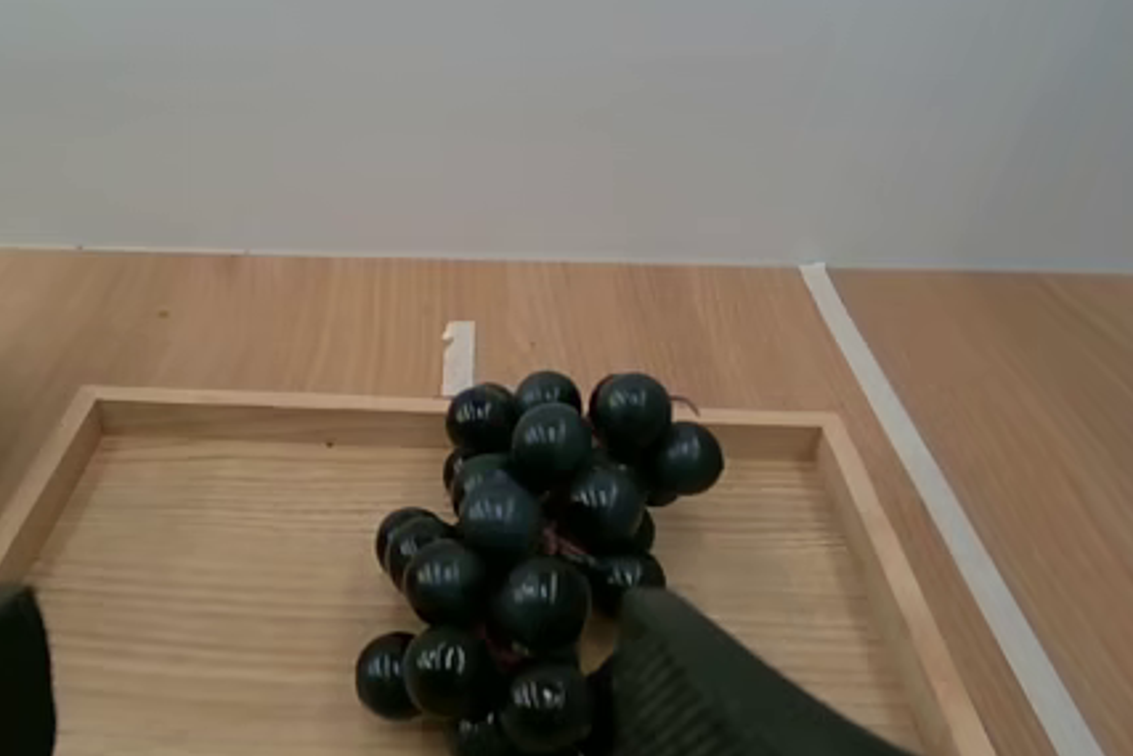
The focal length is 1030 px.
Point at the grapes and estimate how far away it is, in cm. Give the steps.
Position in the image: (529, 568)
Opposite edges: (523, 645), (564, 562)
Span in the image = sqrt((564 - 523)^2 + (645 - 562)^2) = 93 px
Real span ≈ 2.1 cm
Distance from the camera = focal length * real span / span in the image = 1030 * 2.1 / 93 = 23.3 cm
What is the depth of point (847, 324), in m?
0.44
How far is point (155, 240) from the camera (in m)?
0.49
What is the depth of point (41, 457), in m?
0.33
